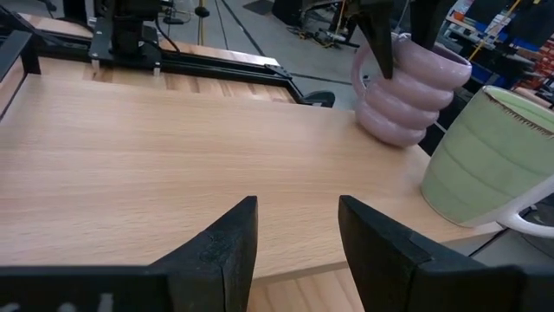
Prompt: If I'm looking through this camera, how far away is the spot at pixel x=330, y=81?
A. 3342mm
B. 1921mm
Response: A

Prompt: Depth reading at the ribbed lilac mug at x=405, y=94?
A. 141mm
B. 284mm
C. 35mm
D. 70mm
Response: B

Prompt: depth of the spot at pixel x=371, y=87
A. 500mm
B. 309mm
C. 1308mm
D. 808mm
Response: B

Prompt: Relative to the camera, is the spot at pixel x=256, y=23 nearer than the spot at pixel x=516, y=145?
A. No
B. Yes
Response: A

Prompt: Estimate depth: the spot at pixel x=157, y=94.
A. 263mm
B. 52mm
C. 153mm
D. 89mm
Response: A

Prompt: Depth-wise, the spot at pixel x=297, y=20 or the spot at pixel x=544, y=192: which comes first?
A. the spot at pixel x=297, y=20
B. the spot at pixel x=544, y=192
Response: B

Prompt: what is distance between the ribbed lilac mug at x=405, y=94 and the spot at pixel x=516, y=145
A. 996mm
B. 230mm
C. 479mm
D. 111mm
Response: D

